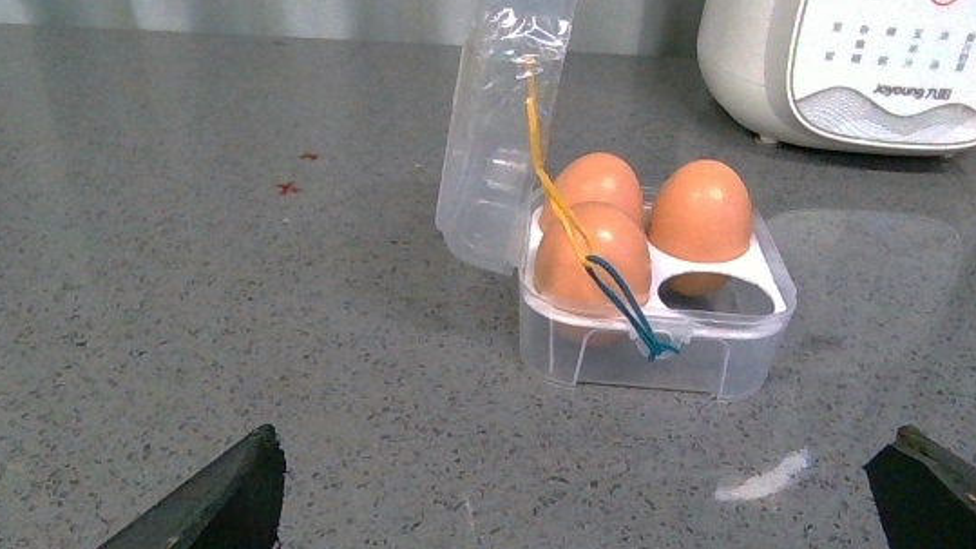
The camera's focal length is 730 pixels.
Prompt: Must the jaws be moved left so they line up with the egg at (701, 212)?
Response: no

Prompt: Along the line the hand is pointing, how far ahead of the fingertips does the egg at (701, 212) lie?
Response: 183 millimetres

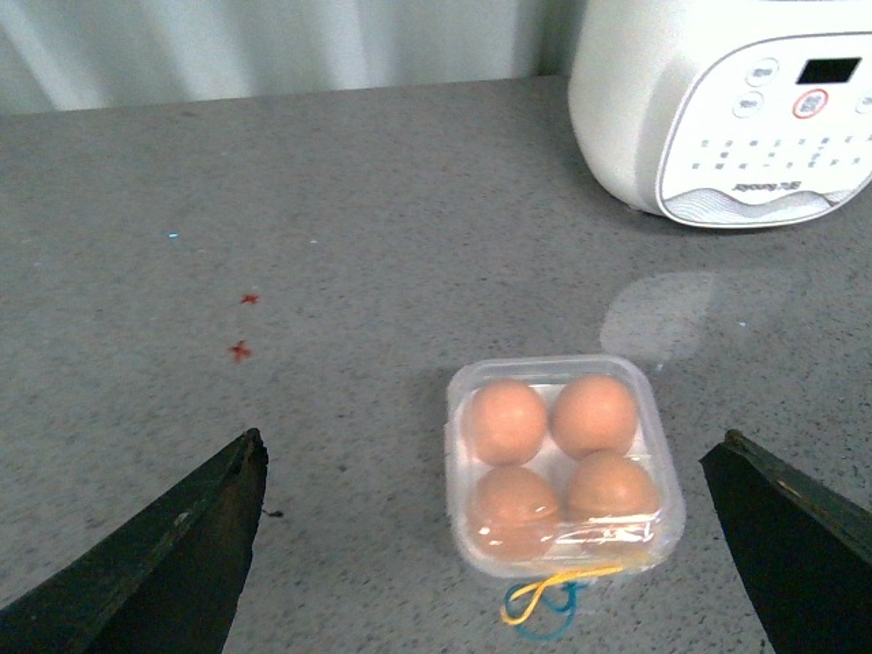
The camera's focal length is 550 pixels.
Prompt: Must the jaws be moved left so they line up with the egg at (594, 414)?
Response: no

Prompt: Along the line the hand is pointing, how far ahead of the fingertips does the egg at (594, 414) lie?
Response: 125 millimetres

